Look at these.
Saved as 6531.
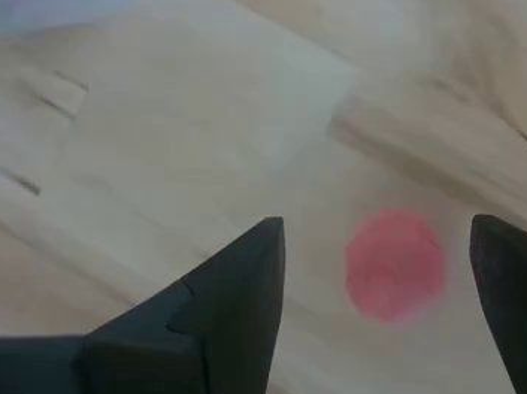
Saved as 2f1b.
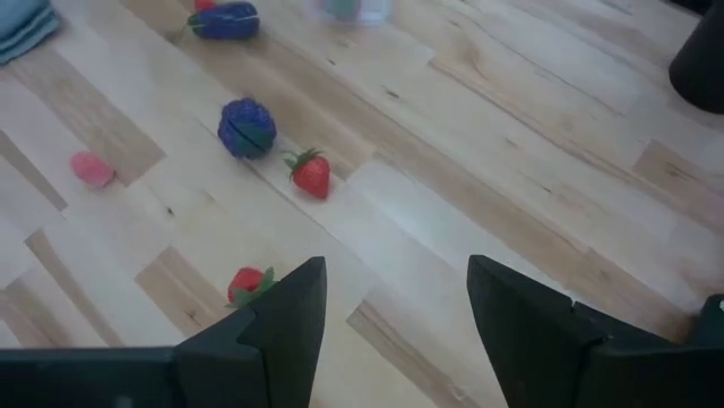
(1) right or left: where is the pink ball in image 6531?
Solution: right
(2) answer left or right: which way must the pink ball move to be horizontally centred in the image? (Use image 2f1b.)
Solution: right
